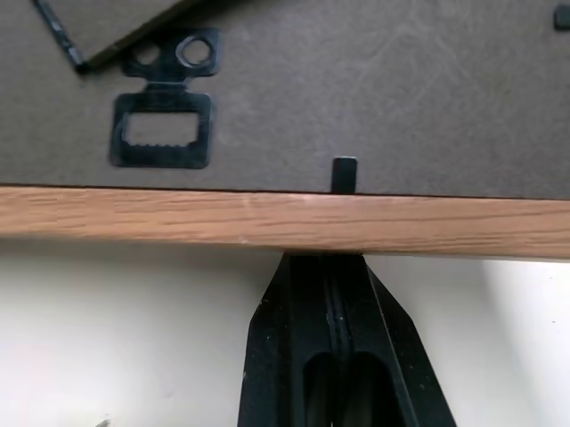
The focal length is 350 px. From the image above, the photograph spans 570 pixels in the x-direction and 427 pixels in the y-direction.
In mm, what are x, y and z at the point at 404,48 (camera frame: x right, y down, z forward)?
(25, -33, 70)

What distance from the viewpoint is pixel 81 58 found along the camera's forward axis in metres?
0.071

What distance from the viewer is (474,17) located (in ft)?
0.229

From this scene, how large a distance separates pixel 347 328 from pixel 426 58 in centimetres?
5.5

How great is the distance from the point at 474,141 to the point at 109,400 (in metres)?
0.108

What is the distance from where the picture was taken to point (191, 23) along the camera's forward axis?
0.071 m

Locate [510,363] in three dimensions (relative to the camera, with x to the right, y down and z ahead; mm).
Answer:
(66, 43, 99)

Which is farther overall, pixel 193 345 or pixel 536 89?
pixel 193 345

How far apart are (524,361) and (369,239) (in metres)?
0.078

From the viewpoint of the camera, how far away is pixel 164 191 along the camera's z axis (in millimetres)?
62

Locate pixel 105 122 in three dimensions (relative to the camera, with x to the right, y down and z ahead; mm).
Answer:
(-36, -19, 71)

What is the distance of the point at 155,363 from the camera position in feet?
0.319

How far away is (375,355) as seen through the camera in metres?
0.058

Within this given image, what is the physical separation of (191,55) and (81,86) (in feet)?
0.078

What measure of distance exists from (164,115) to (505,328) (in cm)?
11.0

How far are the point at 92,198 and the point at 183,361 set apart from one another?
0.187 feet

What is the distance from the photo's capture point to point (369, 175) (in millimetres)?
66

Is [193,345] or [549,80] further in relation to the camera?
[193,345]

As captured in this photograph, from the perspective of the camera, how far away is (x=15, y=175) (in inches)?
2.76

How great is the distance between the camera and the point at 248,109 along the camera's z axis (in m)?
0.070
